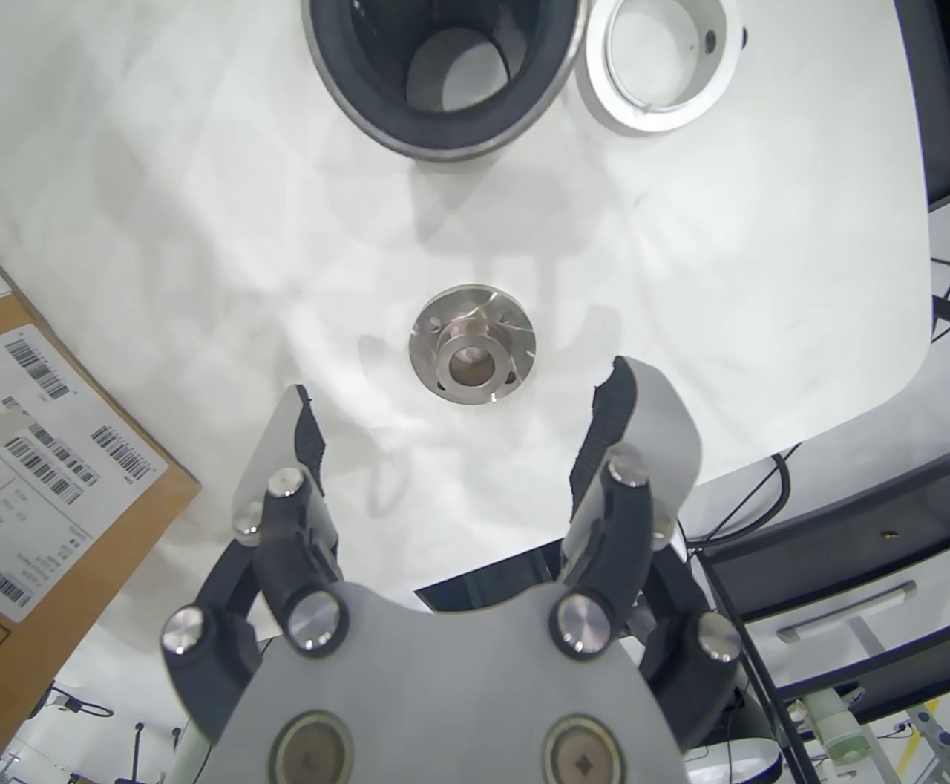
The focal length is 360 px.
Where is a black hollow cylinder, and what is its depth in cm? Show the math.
Position in the image: (364, 44)
Endpoints: (323, 80), (565, 80)
Size in the image = 565 − 323 = 242 px
Physical size ≈ 4.6 cm
Distance = focal length × physical size ÷ size in the image = 360 × 4.6 ÷ 242 = 6.8 cm
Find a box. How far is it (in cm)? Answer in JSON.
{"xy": [90, 494], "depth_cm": 16.3}
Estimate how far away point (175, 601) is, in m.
0.289
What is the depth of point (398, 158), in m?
0.131
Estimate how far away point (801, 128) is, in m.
0.114
